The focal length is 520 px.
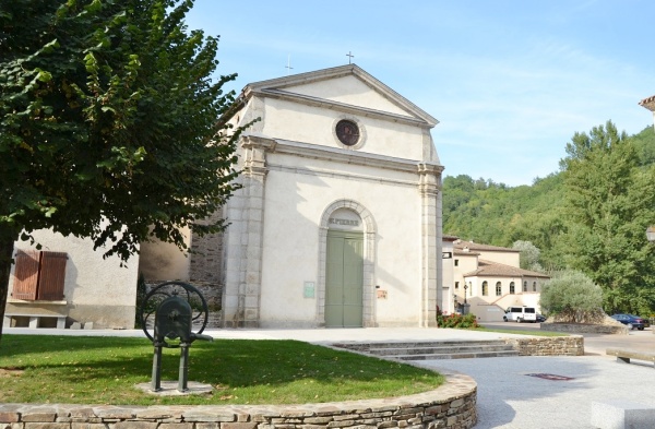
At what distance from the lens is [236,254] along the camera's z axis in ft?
60.2

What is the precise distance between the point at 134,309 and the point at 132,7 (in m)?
11.4

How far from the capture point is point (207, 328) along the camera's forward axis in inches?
701

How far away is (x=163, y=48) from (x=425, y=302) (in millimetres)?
16549

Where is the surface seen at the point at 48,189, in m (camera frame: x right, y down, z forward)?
(-3.75, -0.34, 7.03)

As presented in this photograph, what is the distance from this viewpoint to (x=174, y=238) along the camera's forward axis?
8.51 meters

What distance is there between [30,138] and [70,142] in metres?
0.56

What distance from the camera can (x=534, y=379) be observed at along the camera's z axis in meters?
11.3

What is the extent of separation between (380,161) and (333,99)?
3132 millimetres

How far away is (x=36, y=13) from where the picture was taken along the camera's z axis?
651 cm

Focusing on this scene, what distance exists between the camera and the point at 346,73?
21391 mm

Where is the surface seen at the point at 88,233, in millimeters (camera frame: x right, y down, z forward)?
(-3771, 293, 8266)

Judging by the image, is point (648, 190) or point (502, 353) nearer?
point (502, 353)

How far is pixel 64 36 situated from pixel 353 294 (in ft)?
50.6

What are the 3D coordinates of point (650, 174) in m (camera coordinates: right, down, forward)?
(25.76, -3.23, 41.75)

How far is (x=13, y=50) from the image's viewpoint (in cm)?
655

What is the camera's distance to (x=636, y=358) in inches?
541

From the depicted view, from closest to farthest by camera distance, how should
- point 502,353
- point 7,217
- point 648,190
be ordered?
point 7,217, point 502,353, point 648,190

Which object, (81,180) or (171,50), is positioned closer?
(81,180)

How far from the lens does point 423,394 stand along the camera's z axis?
6.91 metres

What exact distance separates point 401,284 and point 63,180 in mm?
16026

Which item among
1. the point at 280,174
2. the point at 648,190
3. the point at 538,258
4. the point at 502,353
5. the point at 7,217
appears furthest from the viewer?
the point at 538,258

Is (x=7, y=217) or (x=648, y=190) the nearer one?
(x=7, y=217)
